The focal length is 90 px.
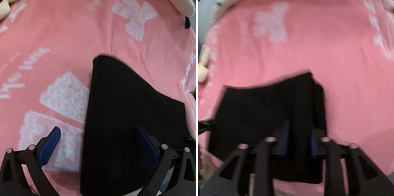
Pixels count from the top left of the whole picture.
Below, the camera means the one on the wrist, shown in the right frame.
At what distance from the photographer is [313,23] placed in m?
0.340

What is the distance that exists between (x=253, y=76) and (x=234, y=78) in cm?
13.8

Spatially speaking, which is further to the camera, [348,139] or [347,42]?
[347,42]

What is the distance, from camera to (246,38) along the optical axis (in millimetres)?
416

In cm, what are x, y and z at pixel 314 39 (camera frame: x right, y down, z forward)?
(8.0, -26.3, 35.3)

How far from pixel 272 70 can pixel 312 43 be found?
21.0 centimetres

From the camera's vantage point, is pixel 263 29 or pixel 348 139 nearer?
pixel 348 139

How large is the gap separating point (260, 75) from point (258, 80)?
0.032m

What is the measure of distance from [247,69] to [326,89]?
1.353ft

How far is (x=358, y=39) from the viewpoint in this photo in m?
0.316

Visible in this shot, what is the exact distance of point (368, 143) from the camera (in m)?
0.107

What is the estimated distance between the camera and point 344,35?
32.6 cm

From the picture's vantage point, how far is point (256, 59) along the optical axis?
426mm

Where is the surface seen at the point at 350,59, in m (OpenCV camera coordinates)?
(0.180, -0.128, 0.252)

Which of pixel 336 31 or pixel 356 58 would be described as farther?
pixel 336 31

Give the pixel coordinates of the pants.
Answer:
(263, 108)

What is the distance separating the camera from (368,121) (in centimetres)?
13.0

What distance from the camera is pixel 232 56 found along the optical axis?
0.450 m

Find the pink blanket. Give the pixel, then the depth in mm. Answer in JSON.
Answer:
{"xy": [359, 90], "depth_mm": 176}
